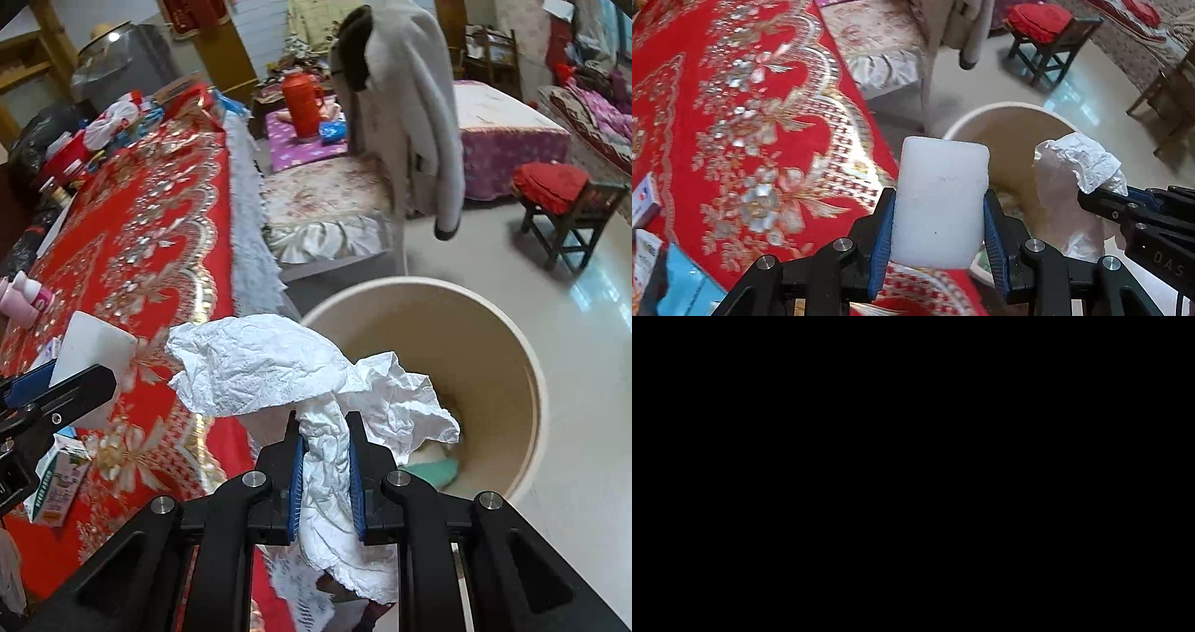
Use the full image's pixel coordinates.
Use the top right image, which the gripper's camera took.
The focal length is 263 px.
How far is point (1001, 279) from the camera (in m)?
0.069
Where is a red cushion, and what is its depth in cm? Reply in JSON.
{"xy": [1044, 27], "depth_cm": 115.4}
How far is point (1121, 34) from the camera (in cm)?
155.6
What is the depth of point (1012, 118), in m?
0.386
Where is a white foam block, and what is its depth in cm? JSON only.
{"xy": [941, 204], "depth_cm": 10.5}
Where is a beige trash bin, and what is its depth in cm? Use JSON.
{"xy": [1010, 112], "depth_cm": 37.6}
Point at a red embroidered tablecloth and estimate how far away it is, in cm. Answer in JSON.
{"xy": [750, 95], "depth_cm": 26.9}
